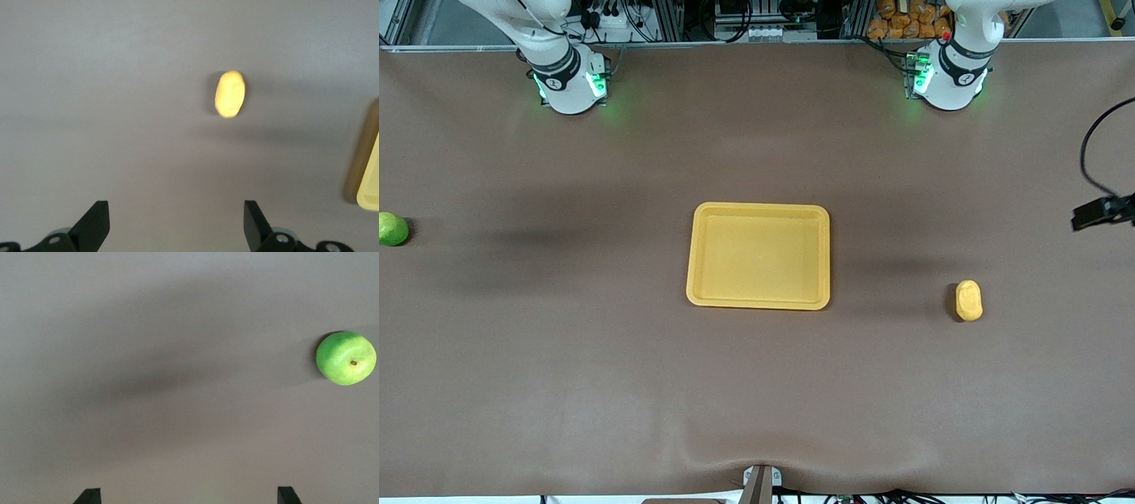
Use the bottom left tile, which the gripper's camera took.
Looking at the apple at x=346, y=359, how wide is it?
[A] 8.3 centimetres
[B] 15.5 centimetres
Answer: A
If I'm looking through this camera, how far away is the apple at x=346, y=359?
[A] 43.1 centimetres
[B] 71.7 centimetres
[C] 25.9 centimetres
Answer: A
